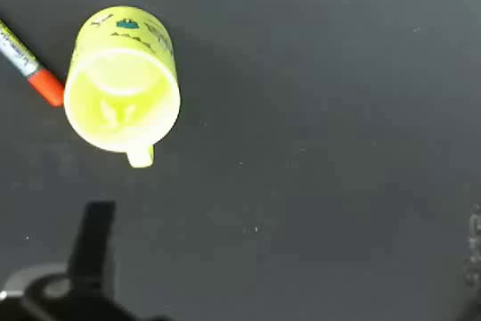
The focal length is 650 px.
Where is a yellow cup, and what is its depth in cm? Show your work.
Position in the image: (121, 87)
Endpoints: (109, 150), (142, 11)
Apparent size = √((142 − 109)² + (150 − 11)²) = 143 px
Real size ≈ 11.9 cm
Depth = focal length × real size ÷ apparent size = 650 × 11.9 ÷ 143 = 54.1 cm
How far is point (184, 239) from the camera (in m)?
0.68
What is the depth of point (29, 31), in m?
0.56
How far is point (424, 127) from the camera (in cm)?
62.6
